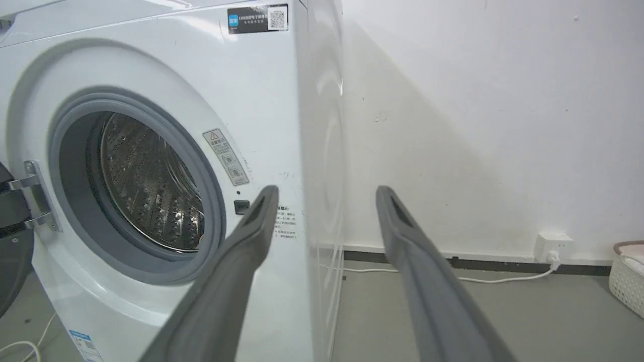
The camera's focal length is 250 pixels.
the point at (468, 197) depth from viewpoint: 79.4 centimeters
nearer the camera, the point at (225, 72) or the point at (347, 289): the point at (225, 72)
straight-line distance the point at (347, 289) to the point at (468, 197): 50.1 centimeters
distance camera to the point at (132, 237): 51.5 centimeters
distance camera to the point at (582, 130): 68.0 centimeters
